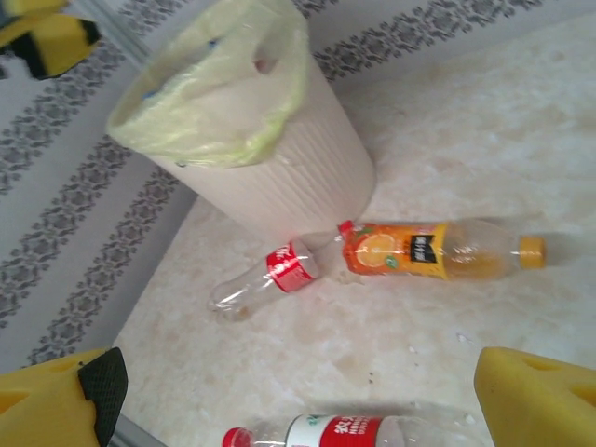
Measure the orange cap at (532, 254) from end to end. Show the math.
True size: about 2.8 cm
Edge pixels: (532, 237), (532, 268)
Size in pixels = 268 - 237 = 31 px
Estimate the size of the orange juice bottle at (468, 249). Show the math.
True size: about 20.1 cm
Edge pixels: (343, 249), (546, 249)
Size in pixels = 546 - 343 = 203 px
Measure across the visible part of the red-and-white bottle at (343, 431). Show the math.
True size: about 22.1 cm
Edge pixels: (229, 431), (442, 431)
Size in pixels = 442 - 229 = 213 px
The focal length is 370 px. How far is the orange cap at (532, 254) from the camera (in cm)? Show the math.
Depth = focal length * true size / size in pixels = 370 * 2.8 / 31 = 33.4 cm
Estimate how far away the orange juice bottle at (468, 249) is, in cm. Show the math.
Depth = focal length * true size / size in pixels = 370 * 20.1 / 203 = 36.6 cm
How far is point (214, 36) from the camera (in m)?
0.544
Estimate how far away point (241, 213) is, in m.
0.494
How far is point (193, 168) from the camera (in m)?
0.418
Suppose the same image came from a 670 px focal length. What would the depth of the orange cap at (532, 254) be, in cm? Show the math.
Depth = focal length * true size / size in pixels = 670 * 2.8 / 31 = 60.5 cm
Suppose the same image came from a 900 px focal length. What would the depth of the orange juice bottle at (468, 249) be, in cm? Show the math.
Depth = focal length * true size / size in pixels = 900 * 20.1 / 203 = 89.1 cm
